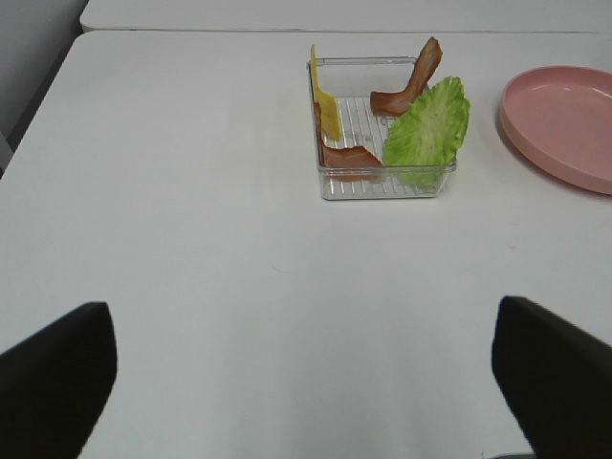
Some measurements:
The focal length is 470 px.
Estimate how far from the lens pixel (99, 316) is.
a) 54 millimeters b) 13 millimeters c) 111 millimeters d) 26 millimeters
c) 111 millimeters
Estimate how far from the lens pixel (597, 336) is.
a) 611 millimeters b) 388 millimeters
b) 388 millimeters
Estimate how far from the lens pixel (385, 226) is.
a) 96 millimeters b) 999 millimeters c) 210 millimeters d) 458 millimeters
d) 458 millimeters
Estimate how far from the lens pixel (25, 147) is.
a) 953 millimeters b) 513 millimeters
b) 513 millimeters
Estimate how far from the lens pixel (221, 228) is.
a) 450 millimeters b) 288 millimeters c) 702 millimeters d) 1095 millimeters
a) 450 millimeters
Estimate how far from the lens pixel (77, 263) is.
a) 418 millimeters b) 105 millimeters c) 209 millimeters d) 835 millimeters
a) 418 millimeters
